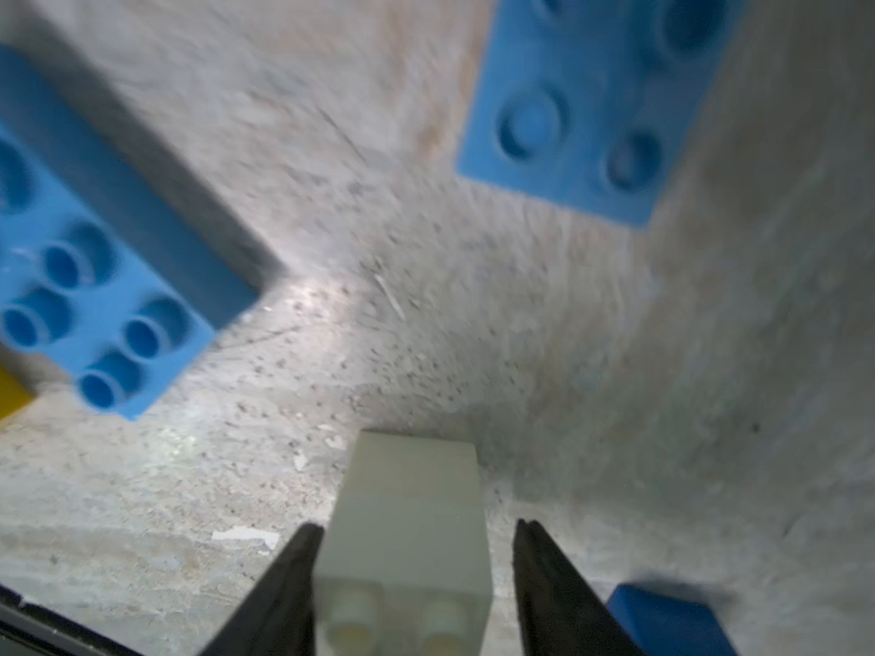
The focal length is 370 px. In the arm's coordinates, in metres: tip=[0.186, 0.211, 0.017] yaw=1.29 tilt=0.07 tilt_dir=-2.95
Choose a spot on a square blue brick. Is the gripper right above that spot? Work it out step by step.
Square blue brick: pixel (19, 213)
Where the gripper would land: (415, 491)
Offset right in the picture ≈ -0.069 m
Offset up in the picture ≈ 0.076 m
Picture right, in the arm's axes = (cos(yaw), sin(yaw)) = (cos(1.29), sin(1.29)) = (0.277, 0.961)
Picture up, in the arm's axes = (-sin(yaw), cos(yaw)) = (-0.961, 0.277)
Move = offset right * picture right + offset up * picture up = -0.069 * (0.277, 0.961) + 0.076 * (-0.961, 0.277) = (-0.092, -0.045) m
Target = tip + move = (0.186, 0.211) + (-0.092, -0.045) = (0.094, 0.166) m
Length of the move = sqrt((-0.092)^2 + (-0.045)^2) = 0.102 m
Lined up (within 0.02 m)? 0.102 >= 0.02, so no
